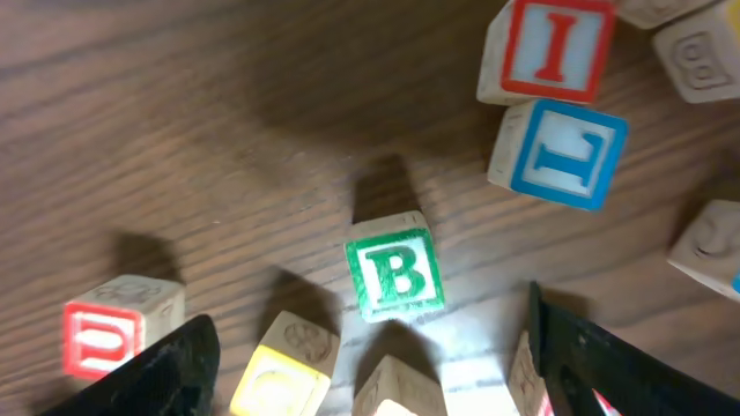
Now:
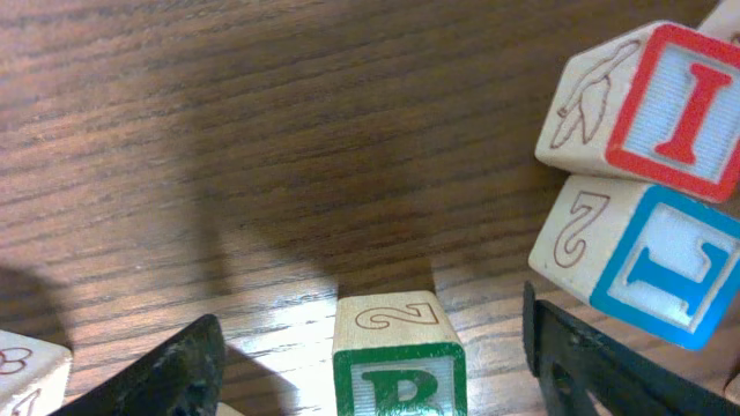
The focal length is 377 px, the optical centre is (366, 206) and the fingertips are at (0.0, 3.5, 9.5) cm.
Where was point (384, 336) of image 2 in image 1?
[377, 231]
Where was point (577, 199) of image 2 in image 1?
[507, 123]
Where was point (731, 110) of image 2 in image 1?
[583, 39]
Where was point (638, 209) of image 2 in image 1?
[532, 117]
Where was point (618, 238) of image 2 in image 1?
[522, 140]
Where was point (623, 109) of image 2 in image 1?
[506, 53]
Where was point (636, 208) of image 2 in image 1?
[531, 117]
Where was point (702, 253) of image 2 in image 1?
[584, 141]
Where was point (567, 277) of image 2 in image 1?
[501, 178]
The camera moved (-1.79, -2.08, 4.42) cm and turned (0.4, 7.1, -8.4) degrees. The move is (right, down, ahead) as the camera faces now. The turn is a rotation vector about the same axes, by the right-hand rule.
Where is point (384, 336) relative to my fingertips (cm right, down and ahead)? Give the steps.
In image 1: (377, 231)
Lens distortion: small
Without the rotation = (377, 231) rotated by (-0.4, -7.1, 8.4) degrees = (326, 232)
Parallax in y = 232 − 336 = -104 px
Pixels from centre = 232 − 206 = 26 px
Depth = (focal length × move down − pixels from centre × move ahead) ÷ parallax = (377 × (-2.08) − 26 × 4.42) ÷ (-104) = (-784.16 − 114.92) ÷ (-104) = -899.08 ÷ (-104) = 8.6 cm
Right of the camera = (x − centre x) × depth ÷ focal length = (384 − 366) × 8.6 ÷ 377 = 0.4 cm
Down from the camera = (y − centre y) × depth ÷ focal length = (336 − 206) × 8.6 ÷ 377 = 3.0 cm
Offset = (right, down, depth) − fingertips = (0.4, 3.0, 8.6) − (0.0, 3.5, 9.5) = (0.4, -0.5, -0.9) cm
Is that point where the fingertips would close? yes
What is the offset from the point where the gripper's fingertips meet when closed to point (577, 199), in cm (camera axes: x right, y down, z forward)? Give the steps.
In image 1: (507, 123)
Lens distortion: small
Without the rotation = (507, 123) rotated by (-0.4, -7.1, 8.4) degrees = (466, 146)
Parallax in x = 466 − 577 = -111 px
Pixels from centre = 466 − 366 = 100 px
Depth = (focal length × move right − pixels from centre × move ahead) ÷ parallax = (377 × (-1.79) − 100 × 4.42) ÷ (-111) = (-674.83 − 442) ÷ (-111) = -1116.83 ÷ (-111) = 10.1 cm
Right of the camera = (x − centre x) × depth ÷ focal length = (577 − 366) × 10.1 ÷ 377 = 5.7 cm
Down from the camera = (y − centre y) × depth ÷ focal length = (199 − 206) × 10.1 ÷ 377 = -0.2 cm
Offset = (right, down, depth) − fingertips = (5.7, -0.2, 10.1) − (0.0, 3.5, 9.5) = (5.7, -3.7, 0.6) cm
Is that point where the fingertips would close? no
